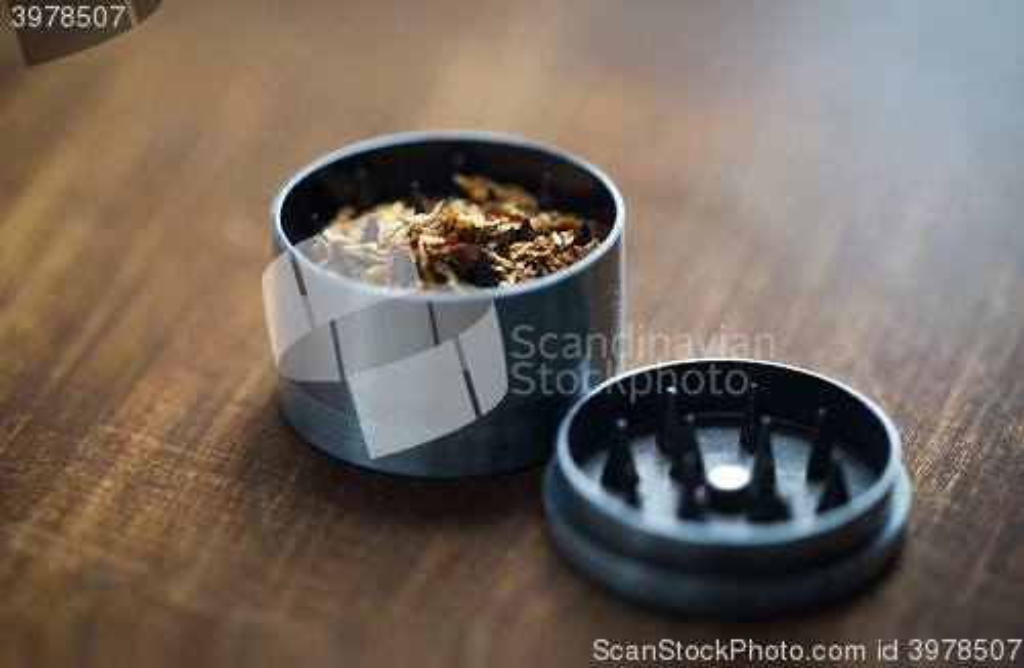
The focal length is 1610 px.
The actual length of the shredded plant material is close to 44 millimetres.
Physically, the grinder lid is about 49 millimetres in length.
Taking depth into account, the grinder lid at [728, 486] and the shredded plant material at [455, 240] are 54 millimetres apart.
